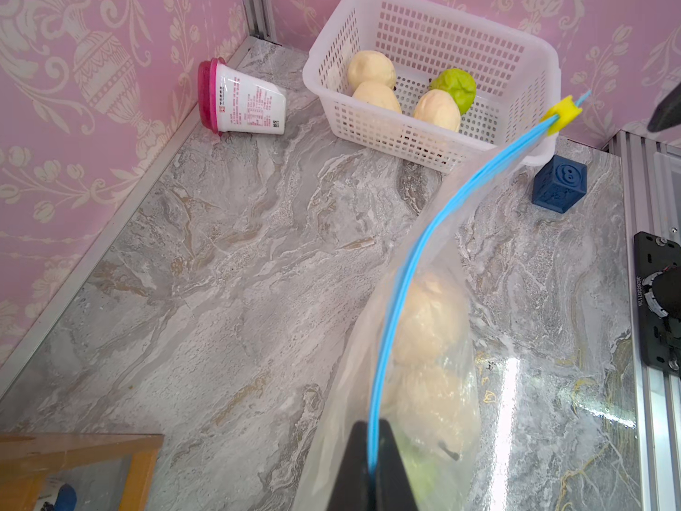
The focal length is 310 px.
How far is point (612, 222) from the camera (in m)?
0.507
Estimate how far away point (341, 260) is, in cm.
43.2
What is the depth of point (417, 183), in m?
0.498
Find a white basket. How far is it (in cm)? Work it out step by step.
Pixel: (429, 37)
Opposite edges: (406, 159), (456, 10)
Span in pixels = √((456 − 406)² + (159 − 10)²) = 157 px
True span ≈ 25.3 cm
Distance = focal length × true span / span in pixels = 310 × 25.3 / 157 = 50.0 cm
